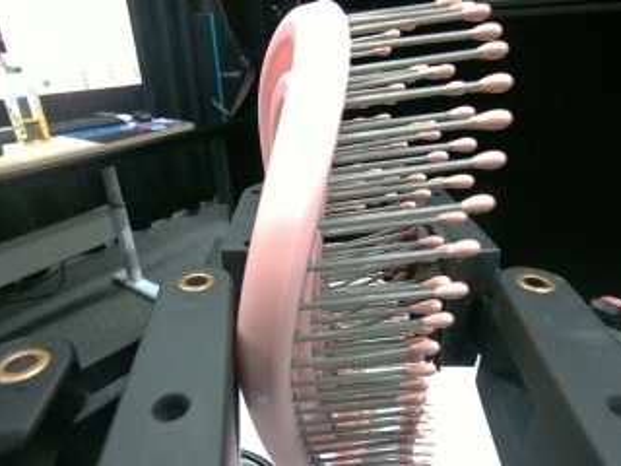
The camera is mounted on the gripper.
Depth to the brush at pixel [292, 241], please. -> 6.7 centimeters.
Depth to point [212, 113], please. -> 247.0 centimeters.
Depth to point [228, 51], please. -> 235.3 centimeters.
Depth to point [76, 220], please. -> 160.4 centimeters.
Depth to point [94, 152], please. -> 108.3 centimeters.
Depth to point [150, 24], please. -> 209.9 centimeters.
